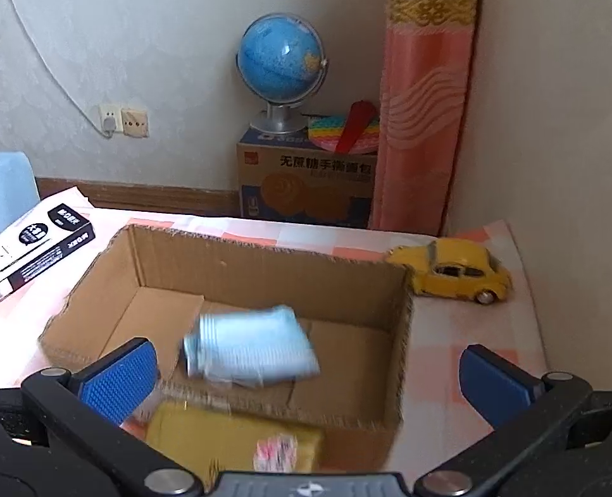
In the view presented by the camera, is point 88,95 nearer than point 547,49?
No

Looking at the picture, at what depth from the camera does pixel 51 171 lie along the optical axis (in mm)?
1500

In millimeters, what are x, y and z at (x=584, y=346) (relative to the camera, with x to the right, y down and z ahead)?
(196, 71, 287)

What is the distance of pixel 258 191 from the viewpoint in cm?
113.5

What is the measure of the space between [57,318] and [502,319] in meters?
0.350

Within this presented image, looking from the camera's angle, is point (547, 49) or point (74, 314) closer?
point (74, 314)

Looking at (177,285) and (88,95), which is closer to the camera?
(177,285)

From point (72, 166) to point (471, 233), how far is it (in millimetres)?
1409

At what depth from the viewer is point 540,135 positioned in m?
0.417

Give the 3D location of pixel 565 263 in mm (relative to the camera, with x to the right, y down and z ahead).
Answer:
(208, 13, 338)

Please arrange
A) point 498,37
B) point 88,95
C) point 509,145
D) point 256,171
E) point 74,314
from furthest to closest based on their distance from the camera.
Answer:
1. point 88,95
2. point 256,171
3. point 498,37
4. point 509,145
5. point 74,314

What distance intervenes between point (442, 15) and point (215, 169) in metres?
0.877

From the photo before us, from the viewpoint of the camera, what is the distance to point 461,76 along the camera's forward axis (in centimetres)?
74.3

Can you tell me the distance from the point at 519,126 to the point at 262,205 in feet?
2.490

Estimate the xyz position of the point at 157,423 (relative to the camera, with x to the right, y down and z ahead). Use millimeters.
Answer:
(-82, 96, 238)

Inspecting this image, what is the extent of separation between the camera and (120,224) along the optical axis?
0.488 m

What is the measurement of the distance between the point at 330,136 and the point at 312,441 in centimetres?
92.2

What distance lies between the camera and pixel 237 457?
0.222 meters

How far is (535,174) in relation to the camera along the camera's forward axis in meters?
0.430

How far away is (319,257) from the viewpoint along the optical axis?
341 millimetres

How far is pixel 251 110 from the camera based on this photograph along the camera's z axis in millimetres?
1263

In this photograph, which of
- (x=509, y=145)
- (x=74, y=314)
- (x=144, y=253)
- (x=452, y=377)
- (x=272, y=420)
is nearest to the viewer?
(x=272, y=420)

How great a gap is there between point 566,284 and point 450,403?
13.2 centimetres
